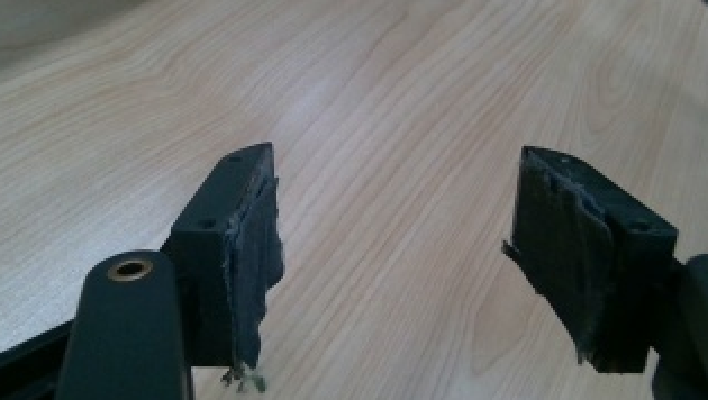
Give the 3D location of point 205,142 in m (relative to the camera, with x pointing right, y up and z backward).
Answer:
(-0.060, 0.023, -0.196)

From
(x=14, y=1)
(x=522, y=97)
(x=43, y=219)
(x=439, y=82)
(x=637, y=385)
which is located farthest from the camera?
(x=522, y=97)

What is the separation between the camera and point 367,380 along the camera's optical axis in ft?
0.591

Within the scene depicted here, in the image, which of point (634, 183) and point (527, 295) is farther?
point (634, 183)

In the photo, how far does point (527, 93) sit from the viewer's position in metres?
0.286

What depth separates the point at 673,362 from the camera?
2.82 inches

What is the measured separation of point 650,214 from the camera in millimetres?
74

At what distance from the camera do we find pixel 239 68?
8.57 inches

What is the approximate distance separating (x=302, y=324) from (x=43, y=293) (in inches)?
3.34

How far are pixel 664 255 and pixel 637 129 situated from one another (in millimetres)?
282

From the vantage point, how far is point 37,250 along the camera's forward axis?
0.158 metres

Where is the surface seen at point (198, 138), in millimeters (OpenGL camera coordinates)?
(-63, 25, -196)

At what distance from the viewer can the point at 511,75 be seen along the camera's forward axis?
0.943 feet

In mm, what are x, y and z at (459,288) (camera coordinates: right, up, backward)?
(45, -38, -211)

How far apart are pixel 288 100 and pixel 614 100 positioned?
0.732 feet

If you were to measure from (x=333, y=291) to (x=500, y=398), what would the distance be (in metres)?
0.079

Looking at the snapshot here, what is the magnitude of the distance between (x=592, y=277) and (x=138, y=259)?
0.232 ft

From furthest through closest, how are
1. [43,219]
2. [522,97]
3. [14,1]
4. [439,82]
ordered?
[522,97] → [439,82] → [14,1] → [43,219]

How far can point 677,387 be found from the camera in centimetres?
6.9

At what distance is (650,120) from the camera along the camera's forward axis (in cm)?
32.2

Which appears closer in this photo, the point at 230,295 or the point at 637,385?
the point at 230,295

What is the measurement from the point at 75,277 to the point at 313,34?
15.5 centimetres

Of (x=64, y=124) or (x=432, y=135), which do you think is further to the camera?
(x=432, y=135)
